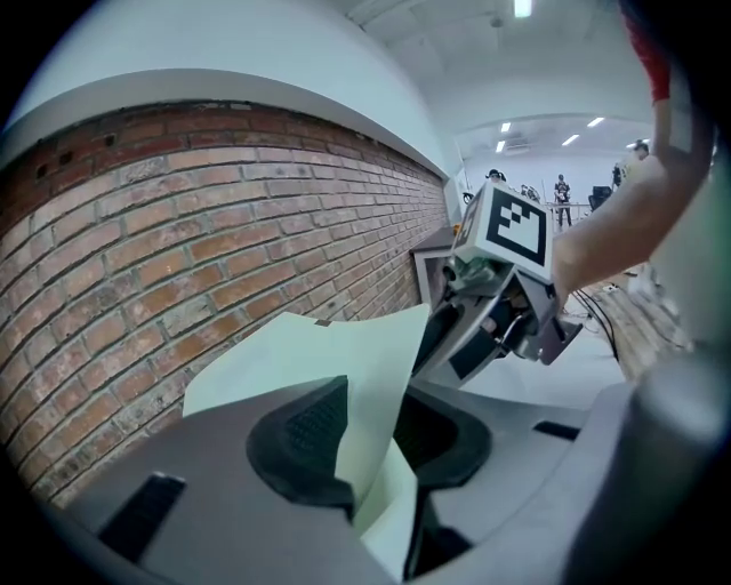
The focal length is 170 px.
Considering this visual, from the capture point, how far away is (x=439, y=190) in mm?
1984

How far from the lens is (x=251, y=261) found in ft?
1.277

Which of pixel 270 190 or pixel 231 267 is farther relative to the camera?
pixel 270 190

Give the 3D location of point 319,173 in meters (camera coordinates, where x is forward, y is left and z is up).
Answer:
(0.544, 0.167, 0.442)

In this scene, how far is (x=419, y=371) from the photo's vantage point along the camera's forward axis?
122mm

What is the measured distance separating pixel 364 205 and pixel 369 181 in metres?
0.162

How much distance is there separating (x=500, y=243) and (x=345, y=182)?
0.727 m

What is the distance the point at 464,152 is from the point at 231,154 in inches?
254.07

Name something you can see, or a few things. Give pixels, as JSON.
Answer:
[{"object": "cover", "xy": [332, 355]}]

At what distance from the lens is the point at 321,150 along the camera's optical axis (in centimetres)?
54.4

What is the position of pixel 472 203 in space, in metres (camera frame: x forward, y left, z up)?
(0.137, -0.101, 0.085)

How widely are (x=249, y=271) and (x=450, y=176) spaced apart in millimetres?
2829

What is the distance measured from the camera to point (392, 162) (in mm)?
981

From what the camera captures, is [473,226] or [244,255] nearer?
[473,226]

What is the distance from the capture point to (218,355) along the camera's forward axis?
12.50 inches

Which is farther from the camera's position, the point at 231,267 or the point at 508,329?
the point at 231,267

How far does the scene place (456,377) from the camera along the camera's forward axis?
0.354ft

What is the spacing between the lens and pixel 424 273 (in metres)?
1.169
